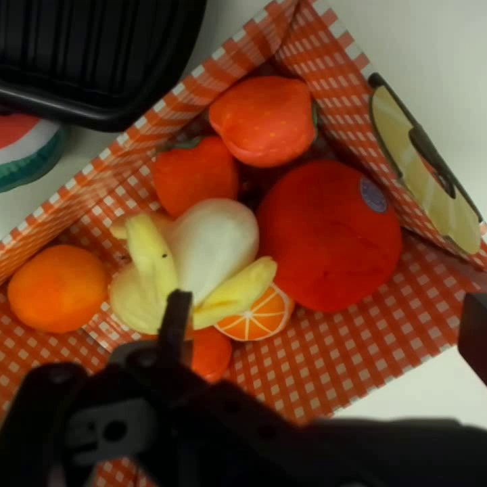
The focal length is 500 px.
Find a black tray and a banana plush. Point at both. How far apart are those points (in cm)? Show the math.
Black tray: pixel (72, 59), depth: about 28.7 cm
Banana plush: pixel (191, 254), depth: about 24.3 cm
Offset across the image: about 13.3 cm
Depth offset = 28.7 - 24.3 = 4.4 cm
Straight-line distance = sqrt(offset across the image^2 + depth offset^2) = sqrt(13.3^2 + 4.4^2) = 14.0 cm
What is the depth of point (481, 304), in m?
0.14
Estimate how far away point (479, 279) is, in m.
0.26
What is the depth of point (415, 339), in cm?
25.9
